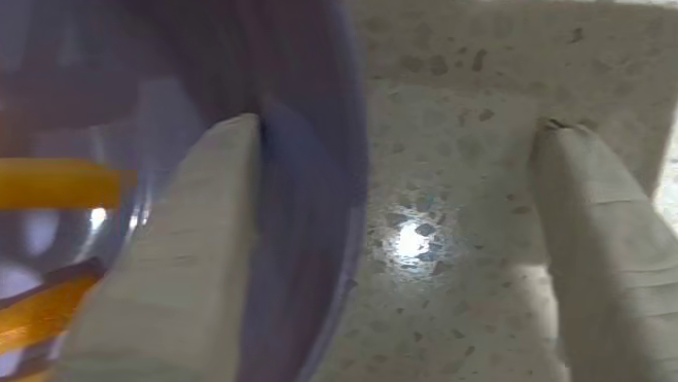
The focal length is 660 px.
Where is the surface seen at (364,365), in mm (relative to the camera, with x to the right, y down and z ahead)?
(6, 43, 163)

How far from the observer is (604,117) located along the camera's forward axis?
132 mm

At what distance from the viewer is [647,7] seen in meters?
0.121

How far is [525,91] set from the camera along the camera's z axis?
0.426 feet

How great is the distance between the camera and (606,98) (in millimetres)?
130

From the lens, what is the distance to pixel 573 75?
0.421 ft

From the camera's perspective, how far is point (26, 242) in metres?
0.150

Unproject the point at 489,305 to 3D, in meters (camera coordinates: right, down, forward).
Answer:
(0.035, 0.026, 0.153)

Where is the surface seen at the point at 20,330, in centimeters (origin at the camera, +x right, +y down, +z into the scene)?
(-7.4, 3.2, 15.2)

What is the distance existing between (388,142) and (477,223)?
28 millimetres

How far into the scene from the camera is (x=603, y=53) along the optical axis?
0.126 m

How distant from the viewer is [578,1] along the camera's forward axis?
0.398 ft

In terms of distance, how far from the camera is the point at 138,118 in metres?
0.137

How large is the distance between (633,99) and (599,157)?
0.075 ft

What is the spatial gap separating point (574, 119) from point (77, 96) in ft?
0.331
